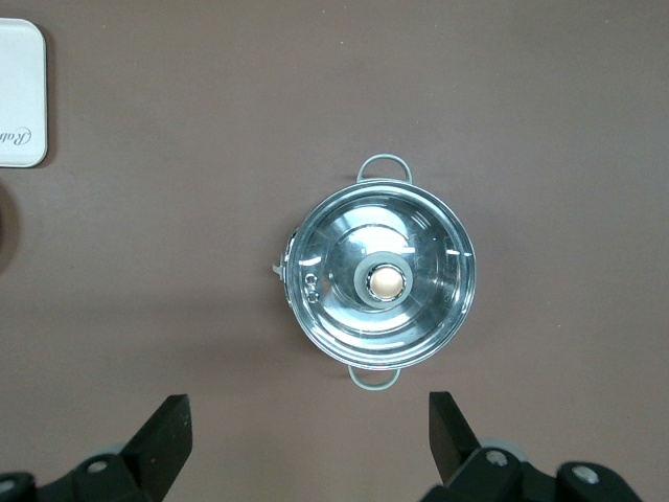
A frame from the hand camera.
In camera coordinates, the surface at (496, 241) has a depth of 64.2 cm.
Measured point to point, the surface at (20, 38) and the surface at (137, 69) are 17.8 cm apart.
Between the surface at (234, 291) and the surface at (496, 241), the distance is 42.3 cm.
